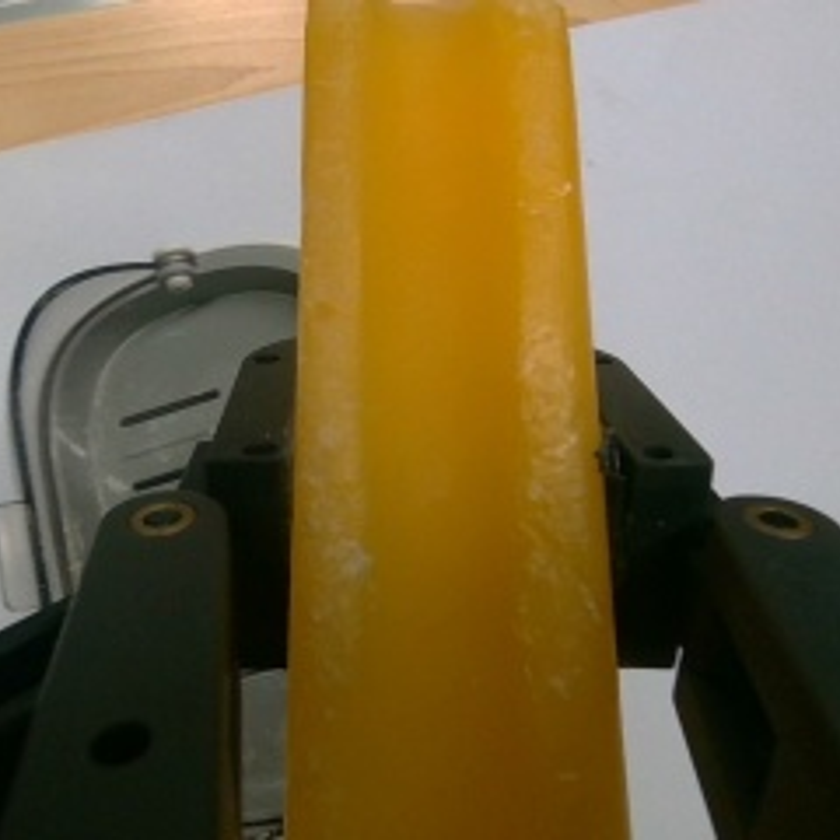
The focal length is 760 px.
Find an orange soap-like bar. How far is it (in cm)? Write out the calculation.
Location: (453, 628)
Edges: (299, 420), (596, 420)
Apparent size = 596 − 299 = 297 px
Real size ≈ 3.2 cm
Depth = focal length × real size / apparent size = 760 × 3.2 / 297 = 8.2 cm
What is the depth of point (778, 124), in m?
0.28
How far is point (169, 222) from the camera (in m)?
0.22
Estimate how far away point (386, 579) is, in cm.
7.6
